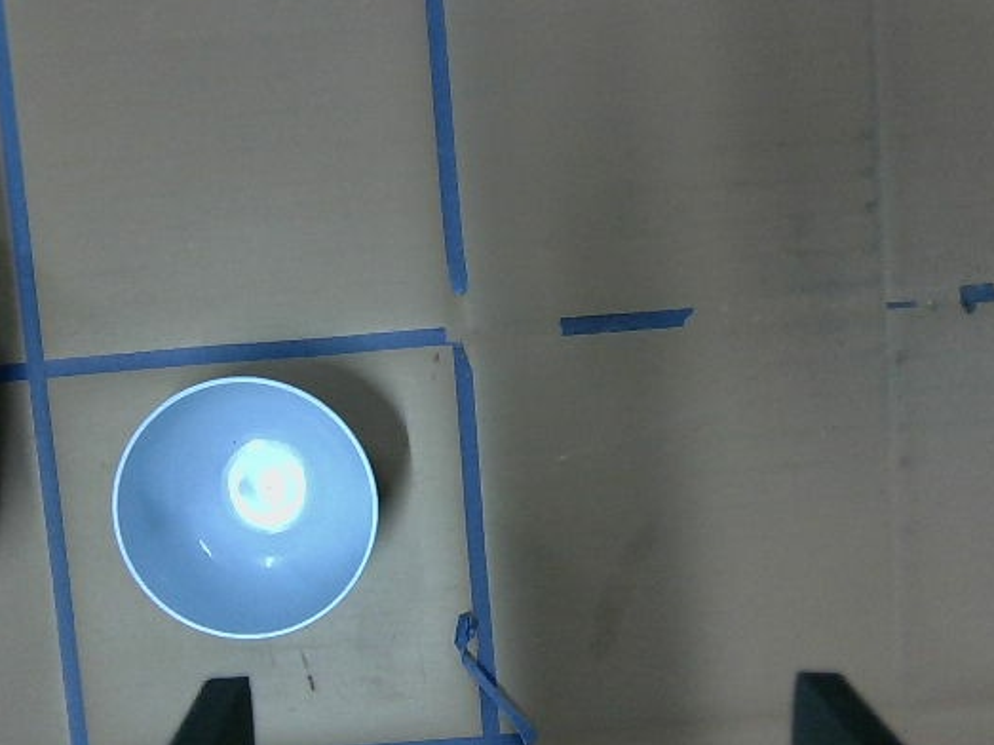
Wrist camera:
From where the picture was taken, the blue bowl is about 50 cm away.
